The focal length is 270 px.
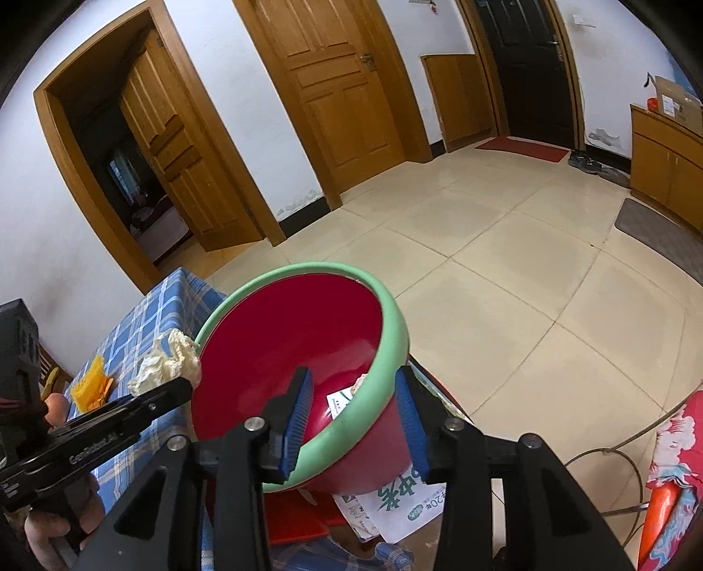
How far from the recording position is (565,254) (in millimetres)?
821

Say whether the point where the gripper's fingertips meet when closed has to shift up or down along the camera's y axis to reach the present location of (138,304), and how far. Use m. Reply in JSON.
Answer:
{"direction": "up", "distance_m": 0.038}

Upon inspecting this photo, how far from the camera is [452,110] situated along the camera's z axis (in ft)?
5.637

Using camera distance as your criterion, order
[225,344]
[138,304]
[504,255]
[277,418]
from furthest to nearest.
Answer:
1. [504,255]
2. [138,304]
3. [225,344]
4. [277,418]

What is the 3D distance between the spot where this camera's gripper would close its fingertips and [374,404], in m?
0.036

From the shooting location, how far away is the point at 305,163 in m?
1.491

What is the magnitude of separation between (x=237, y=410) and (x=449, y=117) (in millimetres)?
2428

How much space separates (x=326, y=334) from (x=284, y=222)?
143.0 cm

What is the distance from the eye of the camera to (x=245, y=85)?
1046 mm

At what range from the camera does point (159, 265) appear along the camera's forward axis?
107.86 inches

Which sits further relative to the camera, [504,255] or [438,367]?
[504,255]

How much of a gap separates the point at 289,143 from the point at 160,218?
7.806 ft

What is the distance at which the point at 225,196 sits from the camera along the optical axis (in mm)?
1610

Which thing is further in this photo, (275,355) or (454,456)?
(275,355)

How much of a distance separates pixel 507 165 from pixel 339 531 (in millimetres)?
2083

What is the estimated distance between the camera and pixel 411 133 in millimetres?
1789

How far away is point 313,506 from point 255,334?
0.267 m

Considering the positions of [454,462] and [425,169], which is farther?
[425,169]

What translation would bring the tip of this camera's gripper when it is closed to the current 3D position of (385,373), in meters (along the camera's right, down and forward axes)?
(0.020, 0.006, 0.036)

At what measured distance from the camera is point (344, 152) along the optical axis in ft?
5.759

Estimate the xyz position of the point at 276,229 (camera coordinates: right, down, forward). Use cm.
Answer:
(-47.9, -47.7, 161.5)

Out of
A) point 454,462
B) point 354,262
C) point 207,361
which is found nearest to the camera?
point 454,462

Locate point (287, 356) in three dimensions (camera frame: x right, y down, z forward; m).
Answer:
(-0.093, 0.073, 0.374)

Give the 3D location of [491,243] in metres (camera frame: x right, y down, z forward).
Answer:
(0.587, -0.261, 1.011)

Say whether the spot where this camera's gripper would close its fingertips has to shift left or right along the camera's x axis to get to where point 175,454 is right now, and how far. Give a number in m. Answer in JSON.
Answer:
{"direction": "left", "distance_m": 0.055}

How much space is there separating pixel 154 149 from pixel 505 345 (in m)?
2.496

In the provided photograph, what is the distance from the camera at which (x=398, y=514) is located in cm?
28.4
